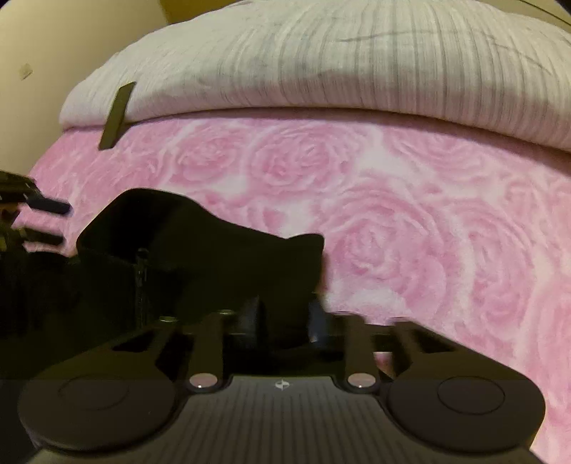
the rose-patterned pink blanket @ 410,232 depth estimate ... 17 cm.
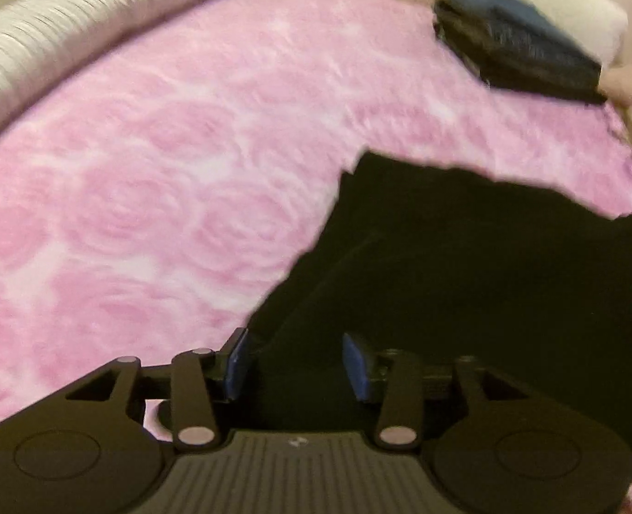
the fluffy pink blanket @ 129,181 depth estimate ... 29 cm.
